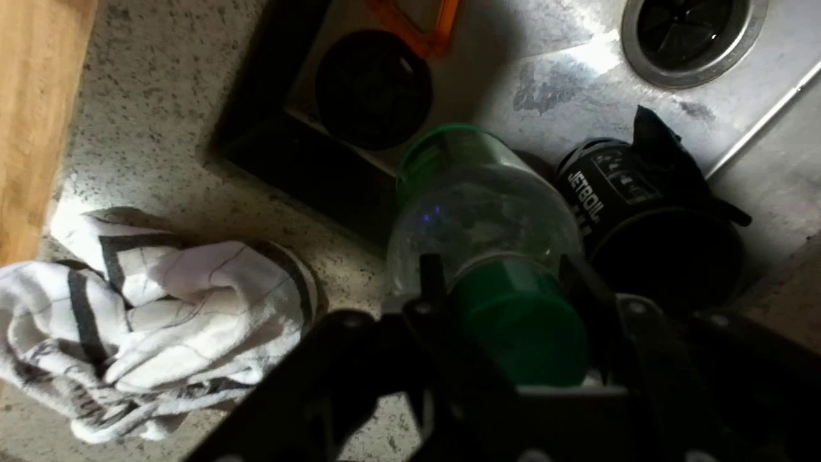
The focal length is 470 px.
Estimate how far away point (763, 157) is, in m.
0.41
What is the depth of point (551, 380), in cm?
13.8
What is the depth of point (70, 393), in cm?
32.1
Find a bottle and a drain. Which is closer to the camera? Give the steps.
Bottle: pixel (485, 215), depth ≈ 17.9 cm
Drain: pixel (688, 37), depth ≈ 40.7 cm
Comparison: 17.9 < 40.7
Closer: bottle
